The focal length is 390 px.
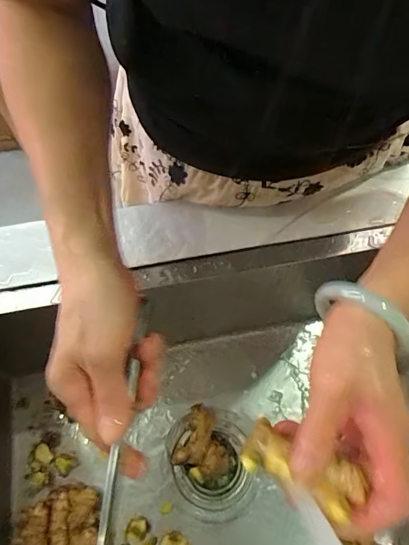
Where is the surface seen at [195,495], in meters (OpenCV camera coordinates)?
(-0.012, 0.293, 0.513)

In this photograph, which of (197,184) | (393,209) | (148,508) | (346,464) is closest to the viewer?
(346,464)

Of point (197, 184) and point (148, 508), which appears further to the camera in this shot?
point (148, 508)

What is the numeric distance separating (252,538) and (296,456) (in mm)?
343

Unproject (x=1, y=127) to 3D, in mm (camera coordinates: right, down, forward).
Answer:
(-787, -562, 1509)

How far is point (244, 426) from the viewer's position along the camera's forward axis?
0.55 metres

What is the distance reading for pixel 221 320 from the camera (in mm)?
601

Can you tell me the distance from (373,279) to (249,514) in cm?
38.3

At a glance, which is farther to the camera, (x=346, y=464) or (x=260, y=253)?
(x=260, y=253)

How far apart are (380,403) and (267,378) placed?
0.35 meters

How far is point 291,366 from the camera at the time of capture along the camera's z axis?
575 millimetres

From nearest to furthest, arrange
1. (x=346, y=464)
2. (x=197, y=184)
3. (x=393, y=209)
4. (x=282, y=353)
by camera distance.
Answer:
(x=346, y=464), (x=197, y=184), (x=393, y=209), (x=282, y=353)

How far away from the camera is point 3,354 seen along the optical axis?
53.6 centimetres

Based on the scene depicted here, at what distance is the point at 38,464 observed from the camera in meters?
0.52

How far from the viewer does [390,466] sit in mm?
218

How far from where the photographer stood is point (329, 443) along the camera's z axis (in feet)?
0.74

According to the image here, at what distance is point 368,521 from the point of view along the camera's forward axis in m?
0.21

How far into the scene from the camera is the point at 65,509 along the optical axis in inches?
18.92

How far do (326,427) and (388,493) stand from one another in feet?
0.15

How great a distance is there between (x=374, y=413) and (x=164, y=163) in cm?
29.6

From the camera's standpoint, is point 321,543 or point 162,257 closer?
point 162,257

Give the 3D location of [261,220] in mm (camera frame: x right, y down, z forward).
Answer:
(64, -59, 435)

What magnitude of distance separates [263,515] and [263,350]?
0.696 ft
